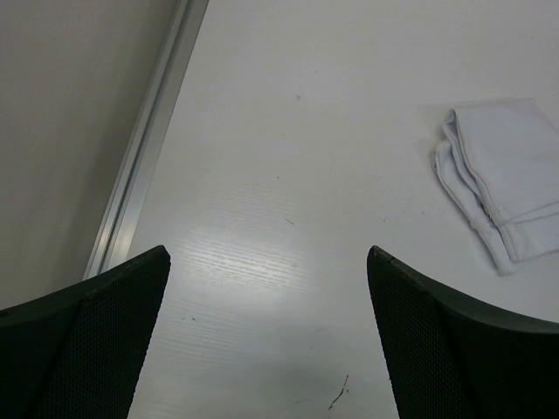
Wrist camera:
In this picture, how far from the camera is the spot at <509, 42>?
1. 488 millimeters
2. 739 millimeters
1.
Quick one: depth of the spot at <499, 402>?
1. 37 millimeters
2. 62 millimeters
2.
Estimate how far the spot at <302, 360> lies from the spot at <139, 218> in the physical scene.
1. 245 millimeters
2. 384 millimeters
1.
